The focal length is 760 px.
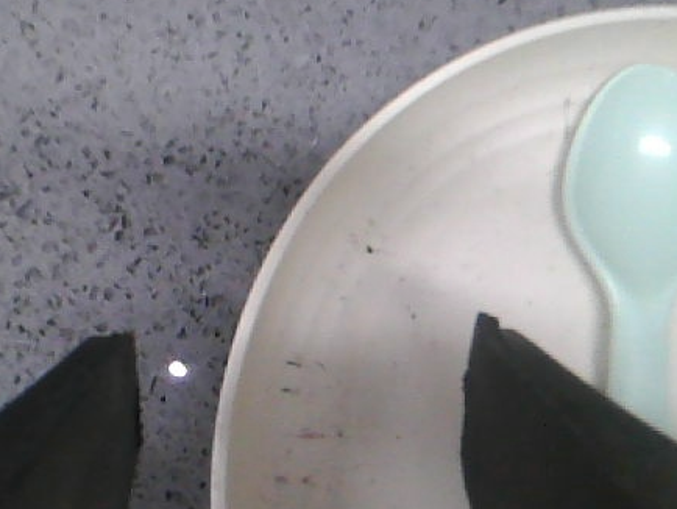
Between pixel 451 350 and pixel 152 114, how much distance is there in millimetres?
91

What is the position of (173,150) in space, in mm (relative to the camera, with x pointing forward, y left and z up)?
(184, 40, 25)

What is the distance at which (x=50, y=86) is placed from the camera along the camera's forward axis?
184 mm

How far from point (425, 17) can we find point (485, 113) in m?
0.034

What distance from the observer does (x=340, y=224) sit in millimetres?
173

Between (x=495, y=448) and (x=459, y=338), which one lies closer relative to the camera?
(x=495, y=448)

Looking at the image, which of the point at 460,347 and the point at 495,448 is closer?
the point at 495,448

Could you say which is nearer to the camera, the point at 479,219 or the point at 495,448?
the point at 495,448

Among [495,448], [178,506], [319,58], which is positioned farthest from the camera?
[319,58]

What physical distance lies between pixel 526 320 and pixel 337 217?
51 mm

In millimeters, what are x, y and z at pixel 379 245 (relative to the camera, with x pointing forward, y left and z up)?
(180, -10, 2)

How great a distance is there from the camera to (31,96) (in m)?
0.183

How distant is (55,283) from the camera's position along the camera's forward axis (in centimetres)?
17.6

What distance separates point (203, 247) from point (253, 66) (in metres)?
0.048

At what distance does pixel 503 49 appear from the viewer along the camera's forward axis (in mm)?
167

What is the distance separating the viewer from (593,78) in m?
0.183

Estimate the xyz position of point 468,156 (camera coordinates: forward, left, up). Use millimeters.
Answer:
(183, -31, 23)

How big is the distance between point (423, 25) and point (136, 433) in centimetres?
12.8

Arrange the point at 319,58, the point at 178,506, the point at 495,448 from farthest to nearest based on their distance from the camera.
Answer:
the point at 319,58
the point at 178,506
the point at 495,448

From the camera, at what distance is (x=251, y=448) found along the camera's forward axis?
0.172m

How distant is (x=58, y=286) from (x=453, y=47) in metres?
0.114

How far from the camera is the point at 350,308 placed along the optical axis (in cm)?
18.0

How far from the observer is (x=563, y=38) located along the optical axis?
17.2 cm
